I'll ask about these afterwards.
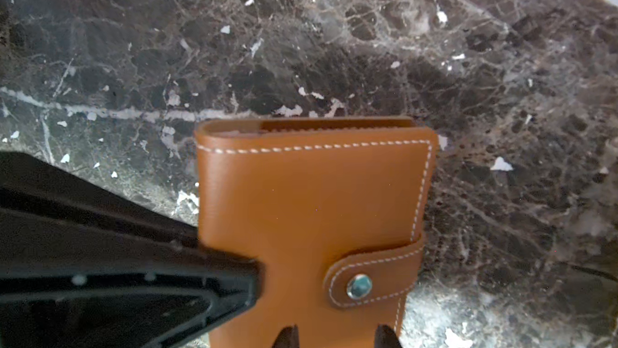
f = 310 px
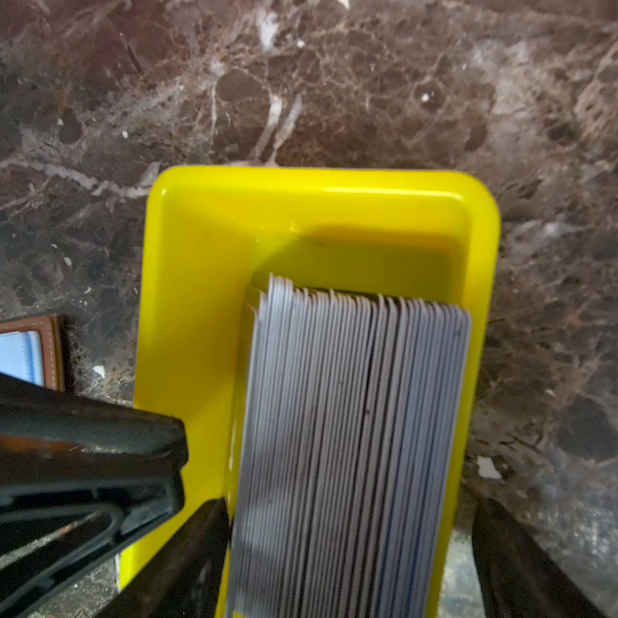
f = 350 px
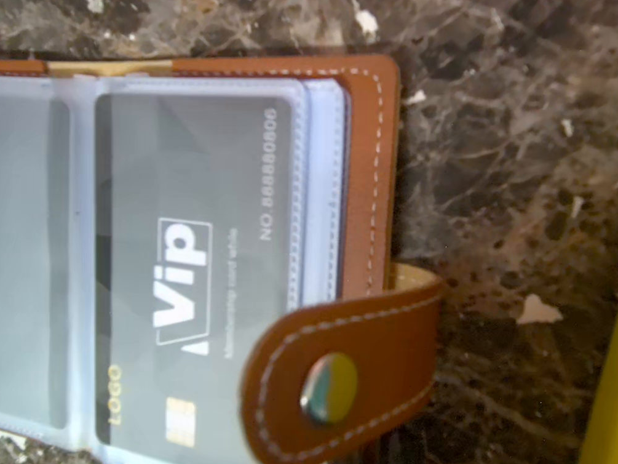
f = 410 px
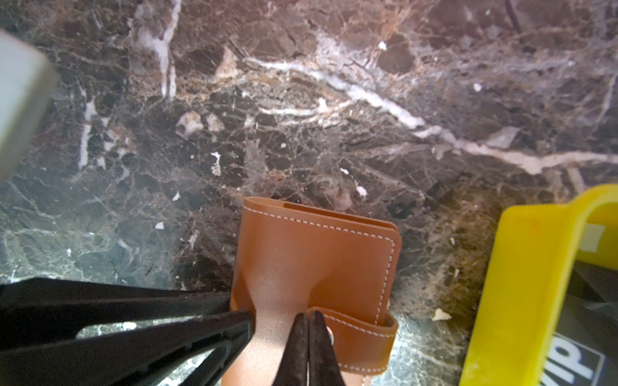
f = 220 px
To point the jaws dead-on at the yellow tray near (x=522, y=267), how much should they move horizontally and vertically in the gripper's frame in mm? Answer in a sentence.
The offset is 78 millimeters to the right and 33 millimeters up.

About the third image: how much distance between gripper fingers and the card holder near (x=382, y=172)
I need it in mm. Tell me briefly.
61 millimeters from the fingertips.

